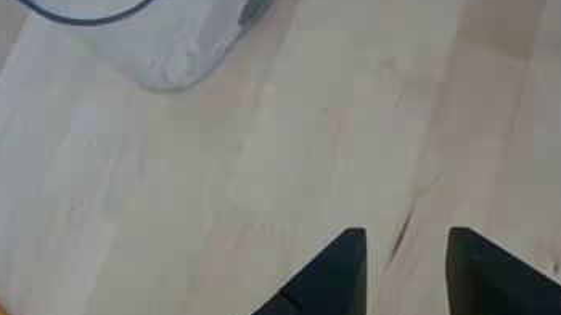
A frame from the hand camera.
camera-to-point (113,92) minus camera-to-point (500,296)? Roughly 23.6 cm
Camera distance of point (410,275)? Roughly 27.2 cm
Say how far point (278,40) is from point (500,296). Roughly 25.4 cm
Depth of point (396,94) from the viewer? Roughly 29.5 cm
